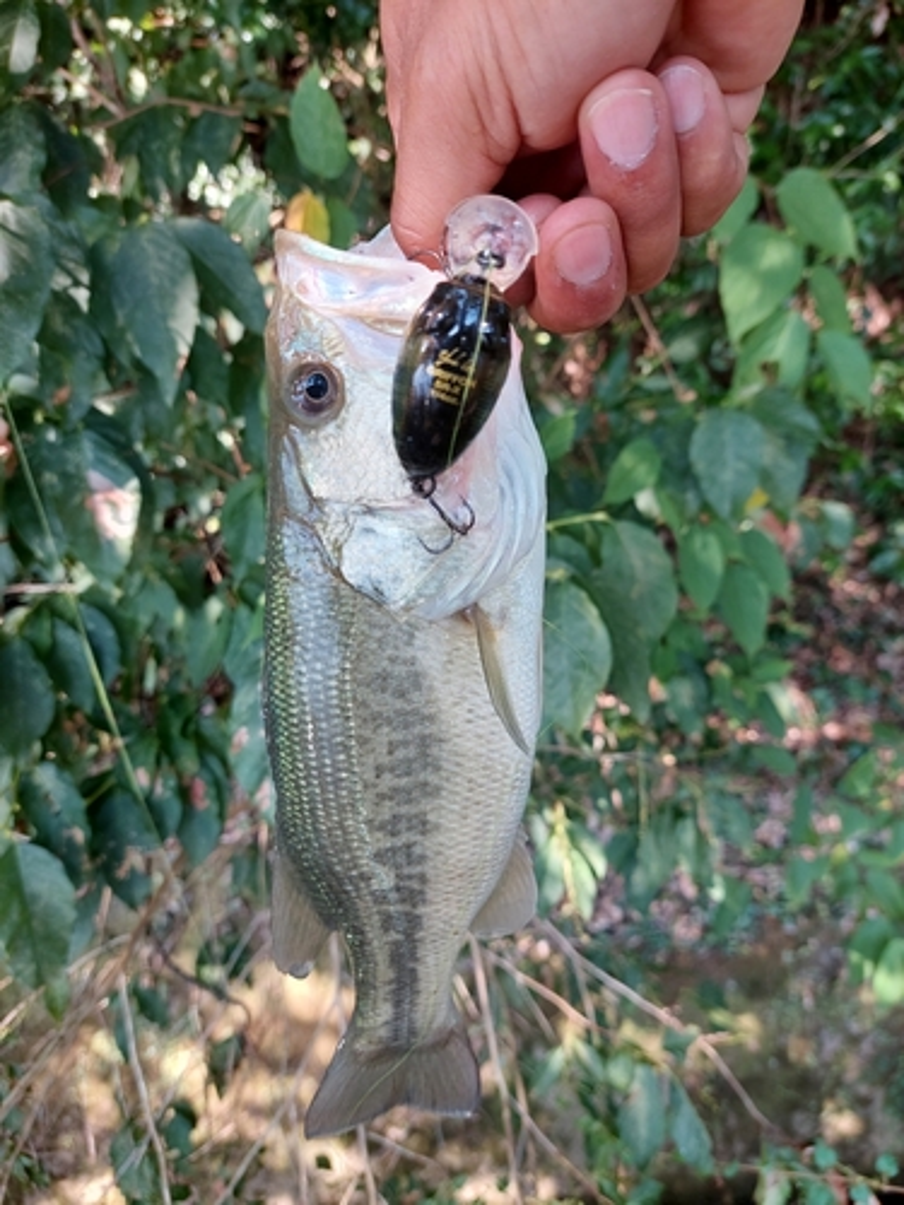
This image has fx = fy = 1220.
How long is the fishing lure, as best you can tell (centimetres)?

5.5

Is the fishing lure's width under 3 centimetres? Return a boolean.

True

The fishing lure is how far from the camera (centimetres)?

21.5

